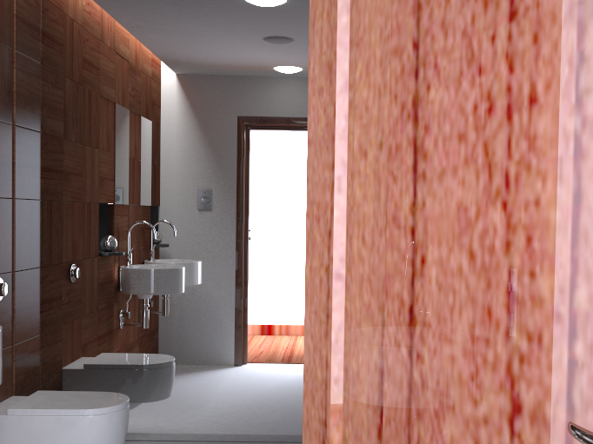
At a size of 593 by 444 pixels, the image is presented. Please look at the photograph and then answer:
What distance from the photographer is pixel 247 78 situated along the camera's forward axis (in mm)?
3684

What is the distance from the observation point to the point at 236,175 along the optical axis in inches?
145

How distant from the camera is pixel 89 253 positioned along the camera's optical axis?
147 inches

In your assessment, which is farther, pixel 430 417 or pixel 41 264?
pixel 41 264

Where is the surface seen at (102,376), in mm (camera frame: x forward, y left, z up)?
(3730, 922, -738)

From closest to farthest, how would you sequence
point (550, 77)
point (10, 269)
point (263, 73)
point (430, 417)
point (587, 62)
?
1. point (587, 62)
2. point (550, 77)
3. point (430, 417)
4. point (10, 269)
5. point (263, 73)

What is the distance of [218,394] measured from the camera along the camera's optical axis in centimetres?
370

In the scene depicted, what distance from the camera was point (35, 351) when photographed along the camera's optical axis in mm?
3678

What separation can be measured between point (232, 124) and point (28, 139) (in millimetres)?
913

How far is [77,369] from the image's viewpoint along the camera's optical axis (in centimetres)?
373

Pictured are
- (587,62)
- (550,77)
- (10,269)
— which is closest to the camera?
(587,62)

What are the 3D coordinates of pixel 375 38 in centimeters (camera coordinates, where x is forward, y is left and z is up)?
(83, -8, 20)

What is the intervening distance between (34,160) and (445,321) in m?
3.27

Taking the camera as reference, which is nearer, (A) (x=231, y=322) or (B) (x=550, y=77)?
(B) (x=550, y=77)

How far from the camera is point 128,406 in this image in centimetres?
326

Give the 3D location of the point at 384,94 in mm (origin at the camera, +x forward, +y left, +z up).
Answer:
(809, -93, 134)

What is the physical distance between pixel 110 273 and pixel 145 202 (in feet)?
1.22

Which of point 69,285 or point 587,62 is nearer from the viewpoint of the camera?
point 587,62

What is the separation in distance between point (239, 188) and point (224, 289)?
19.2 inches

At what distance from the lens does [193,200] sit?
3.70 metres

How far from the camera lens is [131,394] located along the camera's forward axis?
372cm

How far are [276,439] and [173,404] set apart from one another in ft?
1.70

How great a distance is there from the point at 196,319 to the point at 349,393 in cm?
288
